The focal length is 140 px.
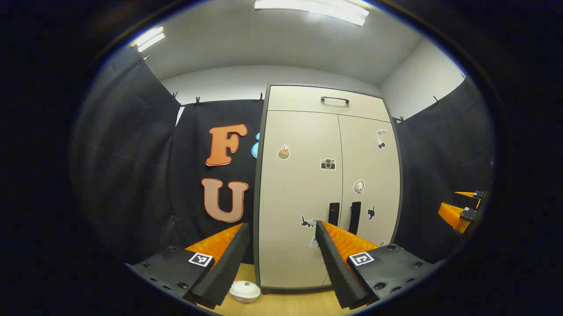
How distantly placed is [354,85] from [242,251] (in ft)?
7.79

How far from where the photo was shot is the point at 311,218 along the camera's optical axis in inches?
15.52

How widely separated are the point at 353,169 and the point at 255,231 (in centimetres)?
39.8

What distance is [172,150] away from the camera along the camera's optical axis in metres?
0.82

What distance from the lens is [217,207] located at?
2.887ft

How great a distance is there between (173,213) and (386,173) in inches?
49.71

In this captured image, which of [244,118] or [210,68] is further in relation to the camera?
[210,68]

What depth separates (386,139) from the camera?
438mm

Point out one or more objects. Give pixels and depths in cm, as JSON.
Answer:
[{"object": "dark bar handle", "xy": [335, 98], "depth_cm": 49.2}]

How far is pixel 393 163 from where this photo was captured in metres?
0.41

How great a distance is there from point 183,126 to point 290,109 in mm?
914

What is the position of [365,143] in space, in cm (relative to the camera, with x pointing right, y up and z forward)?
(30.8, 6.5, 44.3)

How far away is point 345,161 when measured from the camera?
1.419 feet

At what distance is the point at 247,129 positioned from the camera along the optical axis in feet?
3.17

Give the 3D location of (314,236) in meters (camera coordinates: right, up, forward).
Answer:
(0.108, -0.282, 0.378)

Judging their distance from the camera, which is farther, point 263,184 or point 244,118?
point 244,118

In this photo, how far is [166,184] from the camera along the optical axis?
0.73m

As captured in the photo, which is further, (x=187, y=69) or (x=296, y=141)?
(x=187, y=69)
